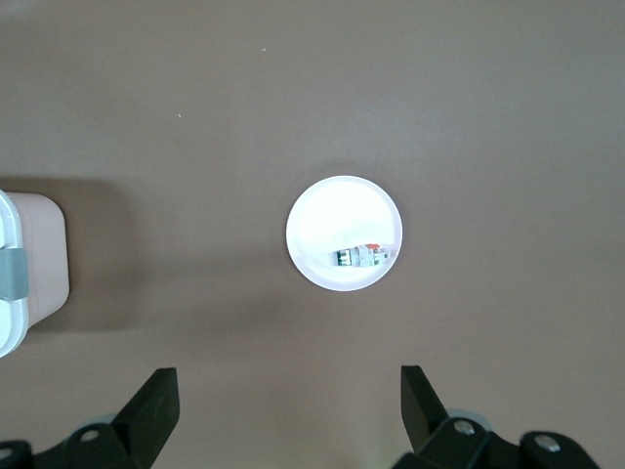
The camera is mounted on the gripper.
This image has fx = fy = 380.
what depth is the spot at x=340, y=45 at
[centimetres]
That's 58.5cm.
Find the distance between the spot at x=352, y=228 and the camera. [centimetres]
I'd say 61.5cm.
From the camera, how far is the spot at x=304, y=21? [centimetres]
58.0cm.
Could you work out the distance between the spot at x=340, y=45 and the spot at x=352, y=228? [centimetres]
Estimated: 28.6cm.
please estimate depth for the spot at x=473, y=214
[centimetres]
Somewhere near 61.7cm.
